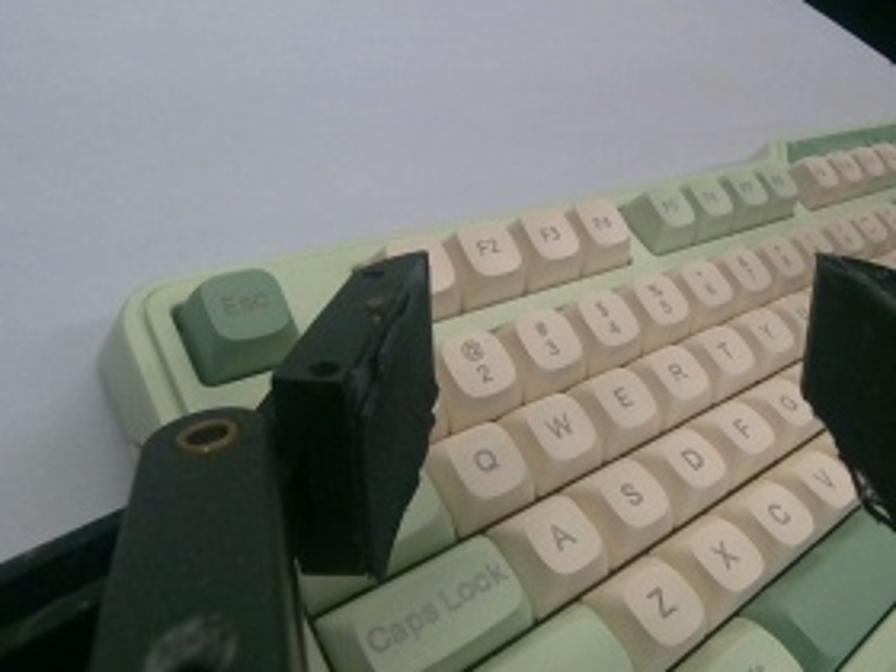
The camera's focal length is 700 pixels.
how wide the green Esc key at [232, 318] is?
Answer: 2.0 centimeters
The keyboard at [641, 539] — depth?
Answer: 13.2 centimeters
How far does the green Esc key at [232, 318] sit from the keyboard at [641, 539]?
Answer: 8.7 centimeters
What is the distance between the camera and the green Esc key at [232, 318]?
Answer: 12.6 centimeters
